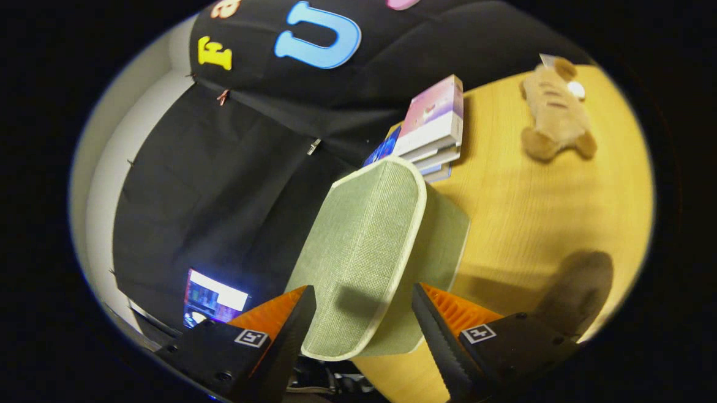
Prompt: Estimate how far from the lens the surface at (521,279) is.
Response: Maybe 15.7 centimeters.

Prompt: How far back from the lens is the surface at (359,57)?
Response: Maybe 50.2 centimeters.

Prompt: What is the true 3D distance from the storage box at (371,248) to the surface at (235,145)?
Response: approx 116.0 centimeters

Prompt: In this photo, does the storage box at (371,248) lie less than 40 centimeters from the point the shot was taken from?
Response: Yes.

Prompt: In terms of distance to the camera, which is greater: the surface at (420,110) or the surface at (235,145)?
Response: the surface at (235,145)

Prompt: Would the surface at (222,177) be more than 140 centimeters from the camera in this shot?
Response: No.

